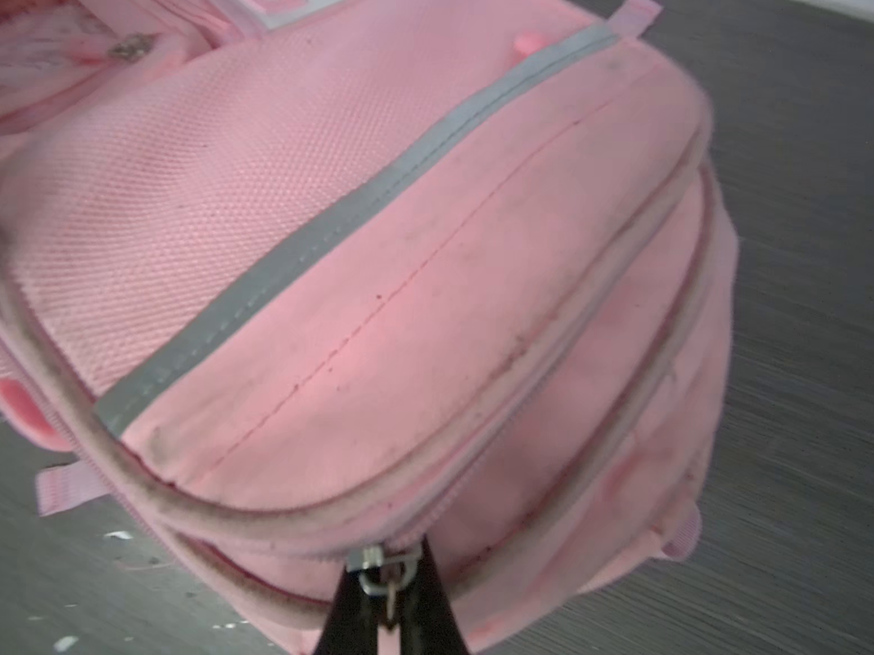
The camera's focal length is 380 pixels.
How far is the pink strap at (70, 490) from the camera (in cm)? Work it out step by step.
Actual size ≈ 2.6 cm
Edge pixels: (64, 465), (75, 506)
Size in pixels = √((75 − 64)² + (506 − 465)²) = 42 px
Distance = focal length × actual size ÷ size in pixels = 380 × 2.6 ÷ 42 = 23.5 cm
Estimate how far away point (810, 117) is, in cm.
26.8
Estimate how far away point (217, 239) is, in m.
0.096
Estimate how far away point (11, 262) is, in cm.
9.1
